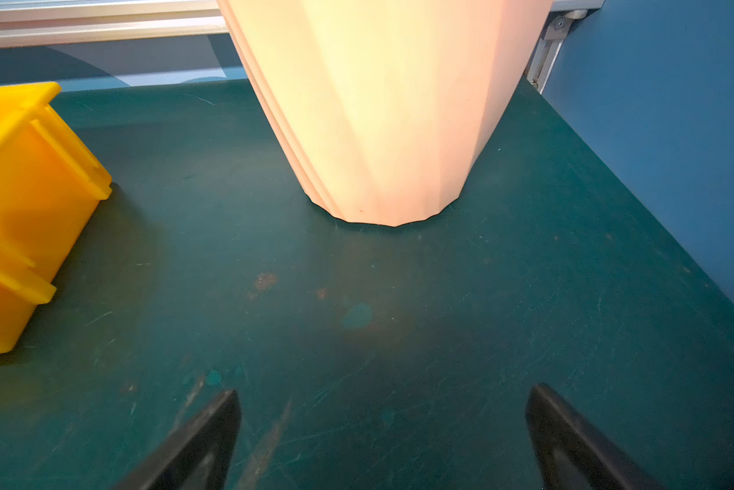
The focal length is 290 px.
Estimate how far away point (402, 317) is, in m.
0.192
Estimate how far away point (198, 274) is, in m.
0.210
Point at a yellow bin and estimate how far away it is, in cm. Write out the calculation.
Position in the image: (29, 180)
Opposite edges: (32, 84), (32, 313)
Apparent span = 313 - 84 = 229 px
Real span: about 14.9 cm
Distance = focal length * real span / apparent span = 290 * 14.9 / 229 = 18.9 cm
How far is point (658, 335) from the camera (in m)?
0.188
